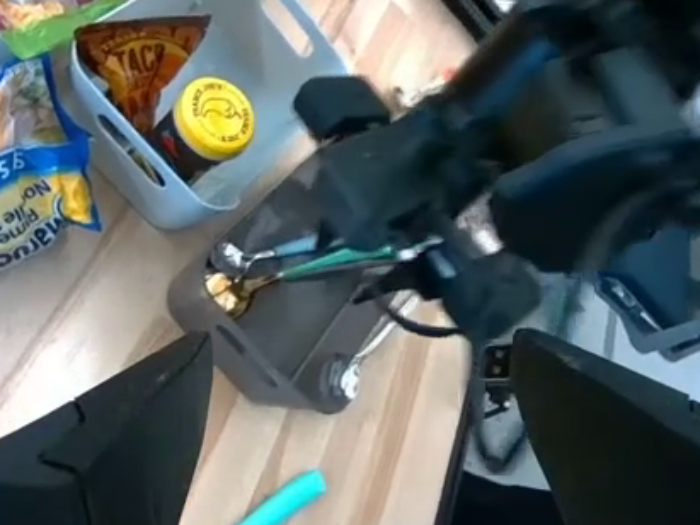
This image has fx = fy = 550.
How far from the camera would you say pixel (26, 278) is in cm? 32.9 cm
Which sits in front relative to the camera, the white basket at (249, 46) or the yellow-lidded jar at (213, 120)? The yellow-lidded jar
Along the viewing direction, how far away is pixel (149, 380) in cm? 8.0 cm
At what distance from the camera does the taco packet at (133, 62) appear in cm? 33.3 cm
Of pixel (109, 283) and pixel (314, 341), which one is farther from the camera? Pixel (314, 341)
